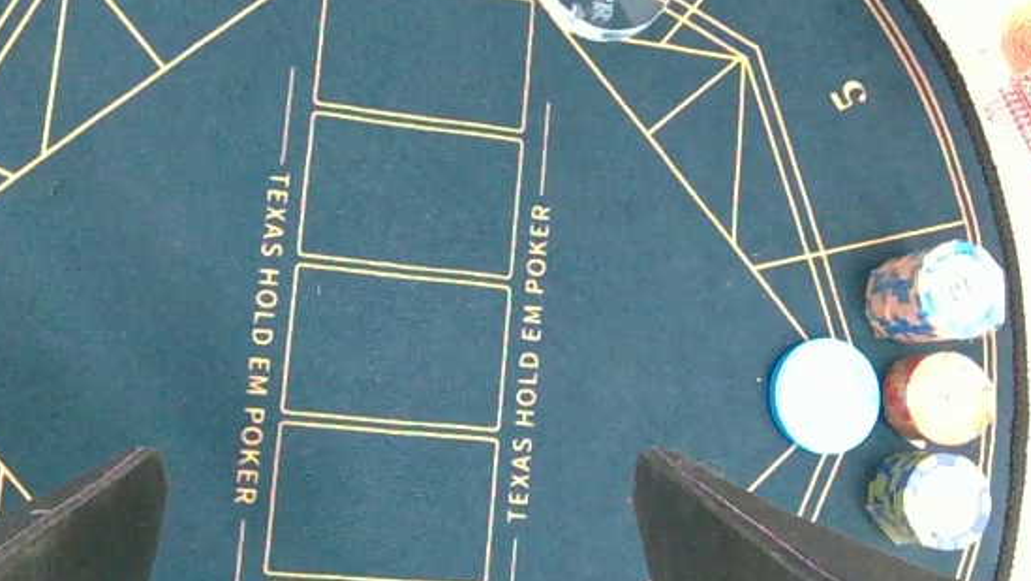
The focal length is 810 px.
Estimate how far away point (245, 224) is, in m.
0.322
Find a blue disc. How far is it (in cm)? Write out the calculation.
Location: (823, 378)
Edge pixels: (825, 339), (825, 454)
Size in the image = 454 - 339 = 115 px
True size ≈ 4.9 cm
Distance from the camera = focal length × true size / size in the image = 810 × 4.9 / 115 = 34.5 cm
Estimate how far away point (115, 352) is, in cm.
31.1
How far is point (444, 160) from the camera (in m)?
0.336
